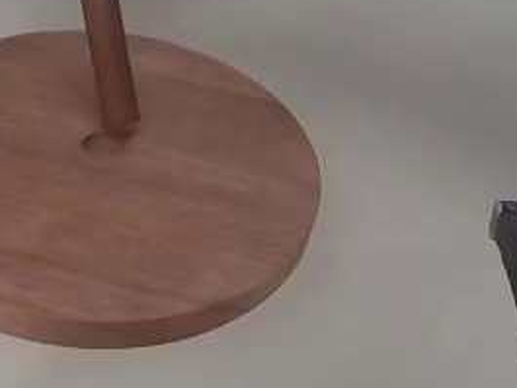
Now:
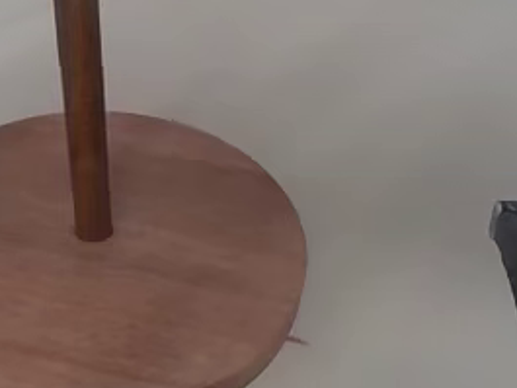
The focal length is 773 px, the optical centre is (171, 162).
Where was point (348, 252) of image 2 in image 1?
[359, 184]
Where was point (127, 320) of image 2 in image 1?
[138, 234]
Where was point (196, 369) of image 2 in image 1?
[207, 285]
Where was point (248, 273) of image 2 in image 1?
[261, 196]
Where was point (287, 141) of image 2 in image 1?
[300, 73]
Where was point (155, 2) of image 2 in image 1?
out of view
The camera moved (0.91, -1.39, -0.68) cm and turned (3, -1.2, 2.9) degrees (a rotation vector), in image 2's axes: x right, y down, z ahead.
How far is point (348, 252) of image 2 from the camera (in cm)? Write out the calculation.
Same point in image 1: (359, 184)
Lens distortion: small
Corrected for the turn = (359, 184) rotated by (-3, 1.2, -2.9) degrees = (379, 215)
Shift in y = 215 − 252 = -37 px
Pixels from centre = 215 − 162 = 53 px
Depth = (focal length × move down − pixels from centre × move ahead) / shift = (773 × (-1.39) − 53 × (-0.68)) / (-37) = (-1074.47 − (-36.04)) / (-37) = -1038.43 / (-37) = 28.1 cm
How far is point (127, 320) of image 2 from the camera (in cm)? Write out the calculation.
Same point in image 1: (138, 234)
Lens distortion: small
Corrected for the turn = (138, 234) rotated by (-3, 1.2, -2.9) degrees = (159, 276)
Shift in y = 276 − 320 = -44 px
Pixels from centre = 276 − 162 = 114 px
Depth = (focal length × move down − pixels from centre × move ahead) / shift = (773 × (-1.39) − 114 × (-0.68)) / (-44) = (-1074.47 − (-77.52)) / (-44) = -996.95 / (-44) = 22.7 cm
